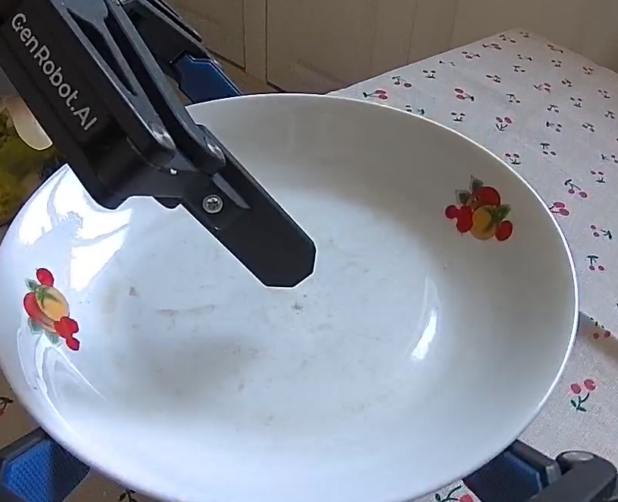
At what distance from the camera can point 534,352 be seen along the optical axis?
0.13m

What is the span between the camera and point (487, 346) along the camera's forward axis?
145 mm

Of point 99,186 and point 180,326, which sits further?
point 180,326

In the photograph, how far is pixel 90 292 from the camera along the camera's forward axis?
0.504 feet

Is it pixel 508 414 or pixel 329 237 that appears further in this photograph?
pixel 329 237

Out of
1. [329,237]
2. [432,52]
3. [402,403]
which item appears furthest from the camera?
[432,52]

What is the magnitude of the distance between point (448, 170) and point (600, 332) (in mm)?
123

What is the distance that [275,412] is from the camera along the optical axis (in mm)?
140

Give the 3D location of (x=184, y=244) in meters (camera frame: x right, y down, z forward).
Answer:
(-0.040, -0.002, 0.182)

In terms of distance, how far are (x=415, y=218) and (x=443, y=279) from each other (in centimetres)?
2.8

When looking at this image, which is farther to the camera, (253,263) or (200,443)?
(253,263)

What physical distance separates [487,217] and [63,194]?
0.438 feet

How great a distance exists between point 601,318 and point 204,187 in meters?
0.21

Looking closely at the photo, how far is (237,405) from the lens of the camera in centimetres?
14.1

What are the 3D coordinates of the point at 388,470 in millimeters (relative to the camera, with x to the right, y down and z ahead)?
(17, 46, 112)

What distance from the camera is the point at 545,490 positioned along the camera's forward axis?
0.08m

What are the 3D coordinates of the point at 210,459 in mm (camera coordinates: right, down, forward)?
(-22, 46, 118)

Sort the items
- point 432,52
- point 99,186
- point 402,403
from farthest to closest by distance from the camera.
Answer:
point 432,52, point 402,403, point 99,186

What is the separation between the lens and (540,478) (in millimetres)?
91

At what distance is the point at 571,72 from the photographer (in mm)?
436

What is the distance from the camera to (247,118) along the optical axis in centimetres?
21.0

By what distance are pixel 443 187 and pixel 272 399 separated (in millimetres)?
95

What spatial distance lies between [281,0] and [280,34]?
0.08m
